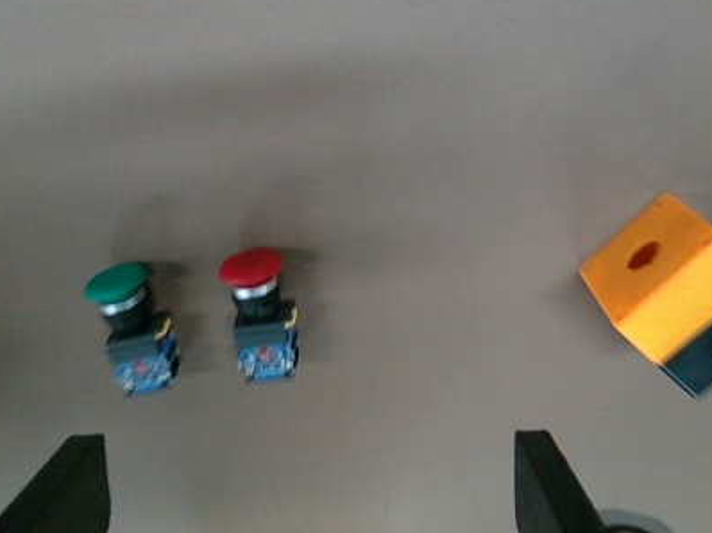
Are my fingertips within 24 in of the orange square block at column 684, row 288?
Yes.
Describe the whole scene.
Two push buttons with wide round caps, one green and one red, are on a plain grey surface. A yellow-orange box with a round hole and a dark base is partly cut off by the edge of the picture. Two dark gripper fingers show along the bottom.
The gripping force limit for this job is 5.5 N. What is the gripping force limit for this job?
The gripping force limit is 5.5 N.
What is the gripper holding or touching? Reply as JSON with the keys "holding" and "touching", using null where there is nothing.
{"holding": null, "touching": null}
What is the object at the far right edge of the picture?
It is a yellow-orange box with a round hole in one face and a dark base.
